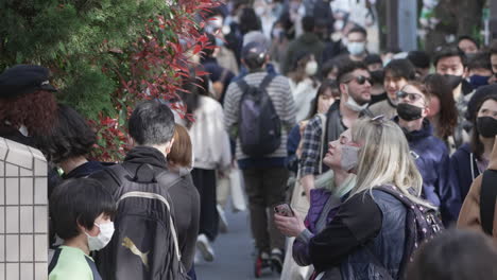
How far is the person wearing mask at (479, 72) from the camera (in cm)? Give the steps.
Edge pixels: (479, 52), (479, 87)
Physical span ≈ 34.1 cm
Span in pixels = 87 − 52 = 35 px
Focal length ≈ 2140 px
Distance = focal length × physical span / span in pixels = 2140 × 34.1 / 35 = 2085.0 cm
